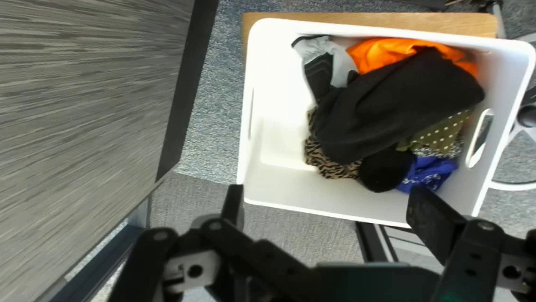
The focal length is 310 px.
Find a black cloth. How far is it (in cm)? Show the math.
Position in the image: (410, 93)
Endpoints: (378, 68), (410, 135)
Span in the image = √((410 − 378)² + (135 − 68)²) = 74 px
Real span ≈ 12.1 cm
Depth = focal length × real span ÷ span in the image = 310 × 12.1 ÷ 74 = 50.7 cm
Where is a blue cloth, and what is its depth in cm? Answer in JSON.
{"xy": [430, 170], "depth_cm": 56.6}
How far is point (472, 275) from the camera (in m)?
0.082
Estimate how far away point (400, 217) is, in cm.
53.0
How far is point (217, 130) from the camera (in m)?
1.376
